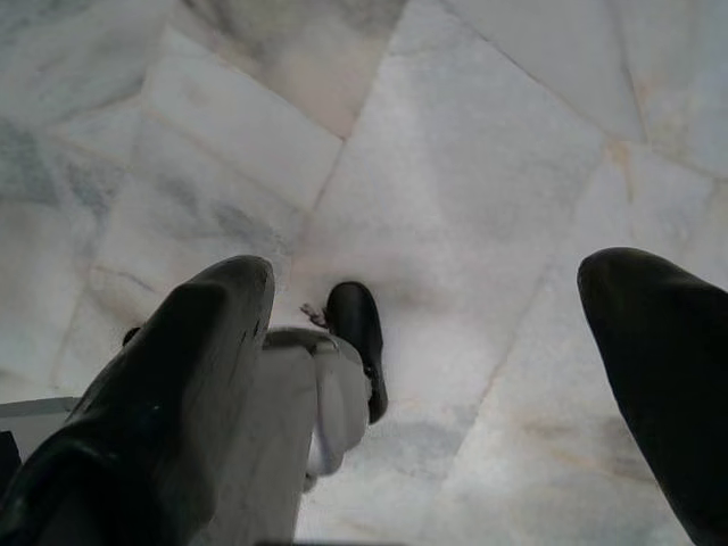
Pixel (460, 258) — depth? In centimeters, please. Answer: 63.3
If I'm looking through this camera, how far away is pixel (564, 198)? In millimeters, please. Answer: 620
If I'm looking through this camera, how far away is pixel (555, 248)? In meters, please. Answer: 0.622
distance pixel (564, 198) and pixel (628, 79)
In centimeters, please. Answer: 17.8
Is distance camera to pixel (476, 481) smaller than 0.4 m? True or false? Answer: false
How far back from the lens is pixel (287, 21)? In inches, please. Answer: 25.2
